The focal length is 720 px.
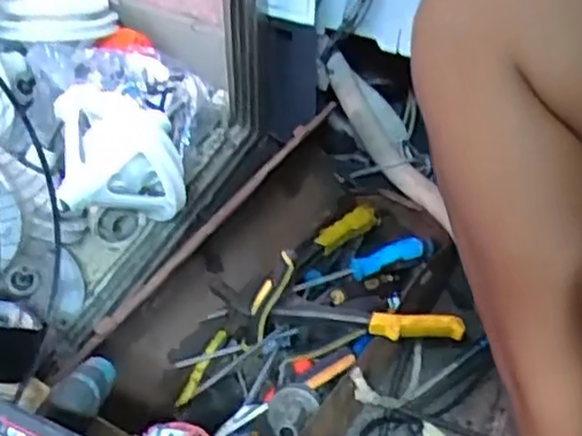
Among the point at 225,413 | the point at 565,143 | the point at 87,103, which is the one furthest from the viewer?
the point at 225,413

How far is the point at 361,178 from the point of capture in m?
0.938

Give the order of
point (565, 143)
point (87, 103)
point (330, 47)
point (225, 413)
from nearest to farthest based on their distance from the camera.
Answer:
point (565, 143) → point (87, 103) → point (225, 413) → point (330, 47)

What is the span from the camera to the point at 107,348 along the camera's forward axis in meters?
0.735

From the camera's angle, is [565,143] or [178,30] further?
[178,30]

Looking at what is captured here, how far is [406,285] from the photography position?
91.4 centimetres

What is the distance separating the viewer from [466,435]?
0.876 metres

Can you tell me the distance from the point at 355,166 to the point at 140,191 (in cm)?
32.9

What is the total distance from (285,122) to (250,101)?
0.065 metres

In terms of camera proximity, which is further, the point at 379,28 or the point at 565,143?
the point at 379,28

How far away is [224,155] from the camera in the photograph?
868 millimetres

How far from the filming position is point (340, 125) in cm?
101.6

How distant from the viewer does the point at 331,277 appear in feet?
2.891

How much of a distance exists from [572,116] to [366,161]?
1.982ft

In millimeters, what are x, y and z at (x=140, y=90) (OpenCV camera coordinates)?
(-168, -143, 813)

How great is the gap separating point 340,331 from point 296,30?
0.344 metres

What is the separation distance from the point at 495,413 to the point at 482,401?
21 mm

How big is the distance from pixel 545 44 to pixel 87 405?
381 millimetres

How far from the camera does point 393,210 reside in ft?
3.018

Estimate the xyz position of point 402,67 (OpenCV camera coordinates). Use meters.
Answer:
(0.145, -0.196, 0.935)

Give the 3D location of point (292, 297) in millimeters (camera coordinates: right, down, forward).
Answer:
(1, 91, 828)

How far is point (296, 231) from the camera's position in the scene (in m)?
0.908
